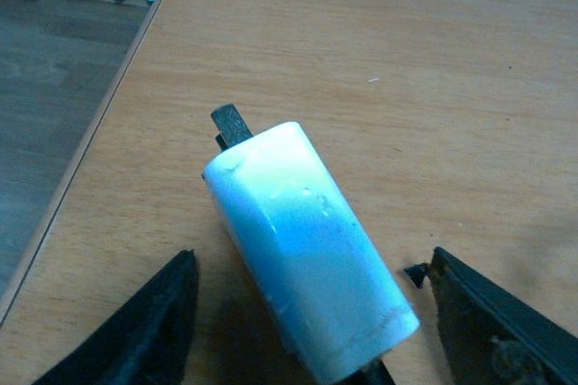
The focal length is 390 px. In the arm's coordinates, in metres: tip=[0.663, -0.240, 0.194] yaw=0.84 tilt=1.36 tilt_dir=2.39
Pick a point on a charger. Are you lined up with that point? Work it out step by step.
Charger: at (300, 243)
Going straight down, the gripper lands at: (308, 258)
Error right in the picture ≈ -0.006 m
Error up in the picture ≈ -0.010 m, ignoring height (the point only appears above the landing spot because of the viewpoint)
Picture right, in the arm's axes = (cos(yaw), sin(yaw)) = (cos(0.84), sin(0.84)) = (0.667, 0.745)
Picture up, in the arm's axes = (-sin(yaw), cos(yaw)) = (-0.745, 0.667)
Move = error right × picture right + error up × picture up = -0.006 × (0.667, 0.745) + (-0.010) × (-0.745, 0.667) = (0.003, -0.011) m
New position = tip + move = (0.663, -0.240) + (0.003, -0.011) = (0.666, -0.251) m
Distance to move = √(0.003² + (-0.011)²) = 0.011 m
Lined up (within 0.02 m)? 0.011 < 0.02, so yes
